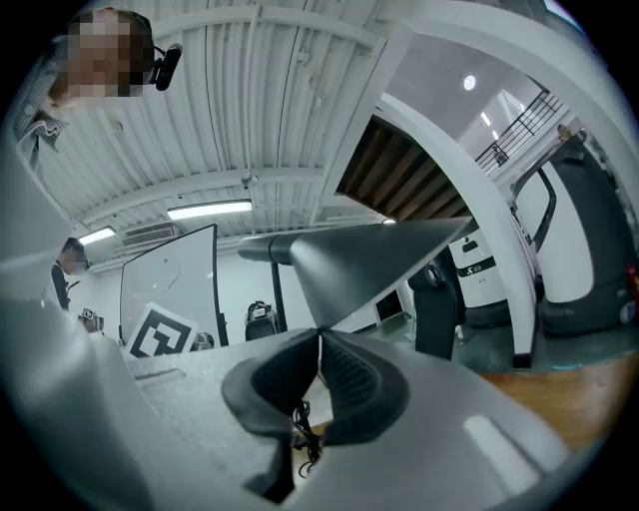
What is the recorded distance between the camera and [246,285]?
9.061 ft

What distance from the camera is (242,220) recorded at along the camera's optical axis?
2.70 meters

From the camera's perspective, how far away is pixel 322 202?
8.035 feet

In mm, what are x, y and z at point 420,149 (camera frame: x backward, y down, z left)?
(-1422, -1301, -1229)

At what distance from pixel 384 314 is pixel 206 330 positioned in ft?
11.85

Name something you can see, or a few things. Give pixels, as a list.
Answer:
- black cable [304, 440]

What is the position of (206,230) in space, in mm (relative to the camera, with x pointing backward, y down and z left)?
(-861, -166, 770)

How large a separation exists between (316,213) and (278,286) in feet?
8.36

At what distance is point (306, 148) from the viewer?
67.55 inches

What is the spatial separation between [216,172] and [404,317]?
4.34m

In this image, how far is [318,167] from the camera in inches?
81.21

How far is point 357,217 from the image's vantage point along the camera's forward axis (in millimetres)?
3158

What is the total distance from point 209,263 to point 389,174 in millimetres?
2443

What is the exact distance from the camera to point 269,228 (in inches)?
125.37

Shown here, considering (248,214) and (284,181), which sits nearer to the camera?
(284,181)

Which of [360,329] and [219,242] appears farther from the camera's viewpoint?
[360,329]

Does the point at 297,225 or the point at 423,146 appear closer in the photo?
the point at 423,146

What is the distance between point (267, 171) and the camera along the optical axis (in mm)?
1782
